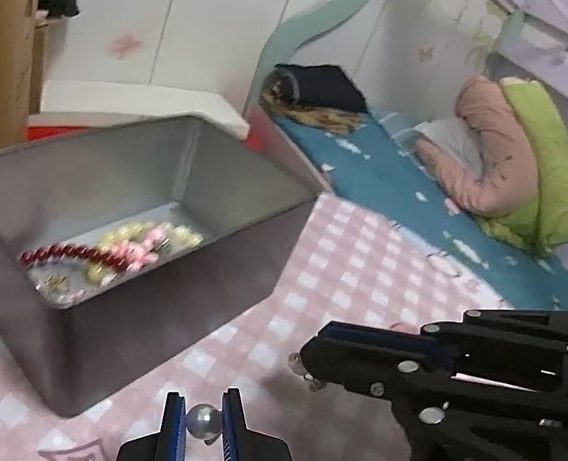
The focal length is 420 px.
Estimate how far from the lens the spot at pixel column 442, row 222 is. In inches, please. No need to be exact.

49

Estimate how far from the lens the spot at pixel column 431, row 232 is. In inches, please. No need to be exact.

45

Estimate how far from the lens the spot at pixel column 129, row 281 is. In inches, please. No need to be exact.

5

